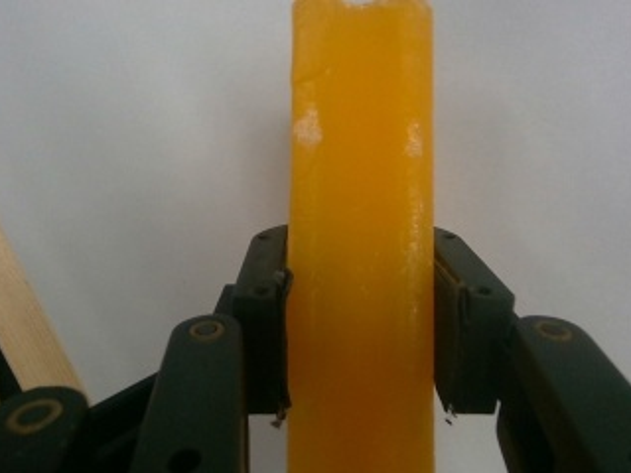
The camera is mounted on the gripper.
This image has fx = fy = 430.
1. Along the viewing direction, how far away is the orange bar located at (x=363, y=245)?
About 8.0 cm
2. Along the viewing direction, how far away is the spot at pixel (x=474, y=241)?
About 14.6 cm
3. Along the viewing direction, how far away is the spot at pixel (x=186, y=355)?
About 6.4 cm
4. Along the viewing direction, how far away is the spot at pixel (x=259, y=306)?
About 7.4 cm
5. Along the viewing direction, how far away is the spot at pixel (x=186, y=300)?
About 14.9 cm
